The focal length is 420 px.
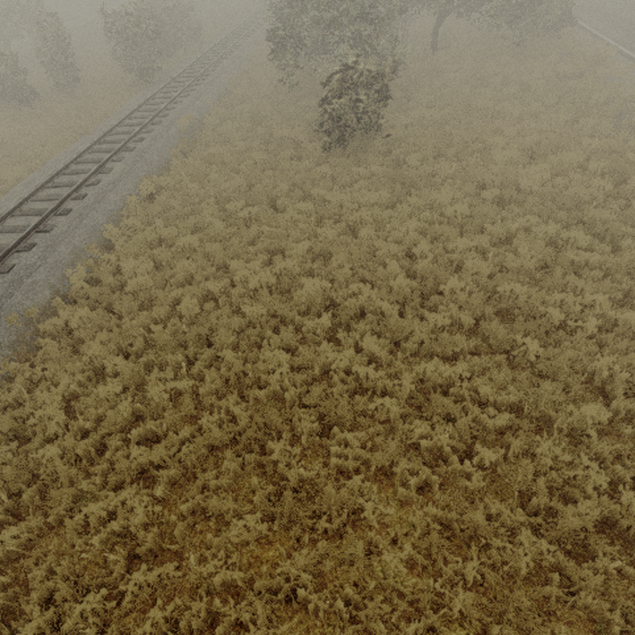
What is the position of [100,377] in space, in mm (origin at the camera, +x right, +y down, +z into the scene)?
(-4655, 1287, 8587)

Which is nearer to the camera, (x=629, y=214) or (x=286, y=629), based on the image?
(x=286, y=629)

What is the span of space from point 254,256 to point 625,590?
30.9 feet

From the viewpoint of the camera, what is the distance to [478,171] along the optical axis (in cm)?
1346

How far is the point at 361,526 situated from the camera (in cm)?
628

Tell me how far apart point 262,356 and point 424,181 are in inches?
325

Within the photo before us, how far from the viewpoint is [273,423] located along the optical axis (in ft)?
23.8

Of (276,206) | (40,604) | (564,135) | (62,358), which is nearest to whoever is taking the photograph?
(40,604)

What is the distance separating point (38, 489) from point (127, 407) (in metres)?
1.90

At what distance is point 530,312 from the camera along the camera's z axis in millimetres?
9237

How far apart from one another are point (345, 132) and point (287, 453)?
41.4 feet

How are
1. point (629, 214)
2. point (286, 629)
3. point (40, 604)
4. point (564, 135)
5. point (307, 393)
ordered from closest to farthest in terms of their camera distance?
point (286, 629)
point (40, 604)
point (307, 393)
point (629, 214)
point (564, 135)

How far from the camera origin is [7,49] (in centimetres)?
2368

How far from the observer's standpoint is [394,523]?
6.30 meters

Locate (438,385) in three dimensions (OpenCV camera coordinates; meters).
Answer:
(2.19, 1.27, 8.00)

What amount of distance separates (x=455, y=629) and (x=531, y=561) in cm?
127

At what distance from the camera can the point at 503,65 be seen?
74.1 feet

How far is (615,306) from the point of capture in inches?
371

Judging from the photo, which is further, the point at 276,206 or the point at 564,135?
the point at 564,135

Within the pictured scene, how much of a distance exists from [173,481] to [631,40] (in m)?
30.6

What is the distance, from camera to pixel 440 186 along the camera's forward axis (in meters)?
13.4
